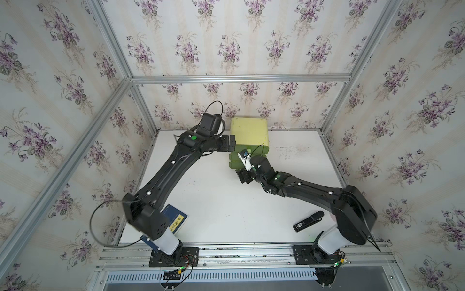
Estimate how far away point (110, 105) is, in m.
0.78
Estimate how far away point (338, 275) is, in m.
0.71
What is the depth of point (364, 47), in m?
0.86
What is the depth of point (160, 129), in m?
1.25
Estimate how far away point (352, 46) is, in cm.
87.1
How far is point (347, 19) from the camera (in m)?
0.79
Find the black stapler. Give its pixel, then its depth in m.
(315, 218), 0.806 m
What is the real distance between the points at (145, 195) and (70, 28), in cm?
67.3
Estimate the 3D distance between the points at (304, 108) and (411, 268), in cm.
89.3
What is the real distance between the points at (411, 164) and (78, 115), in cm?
131.6
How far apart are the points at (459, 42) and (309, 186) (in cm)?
65.5
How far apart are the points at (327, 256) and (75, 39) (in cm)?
120.5
